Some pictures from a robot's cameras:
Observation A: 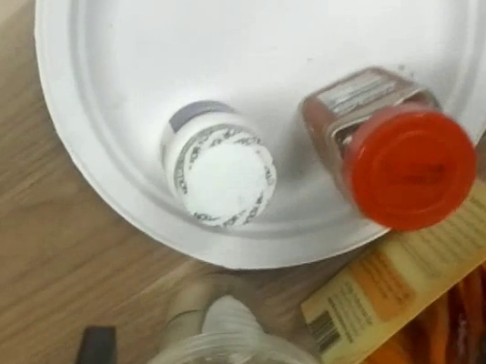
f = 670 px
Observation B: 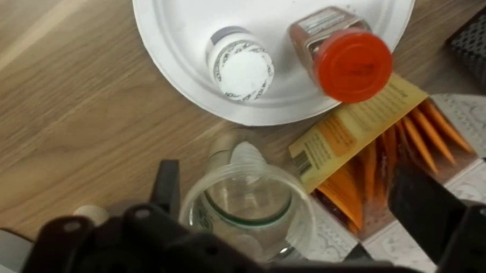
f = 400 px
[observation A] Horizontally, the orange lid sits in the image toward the right.
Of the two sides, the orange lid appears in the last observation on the right.
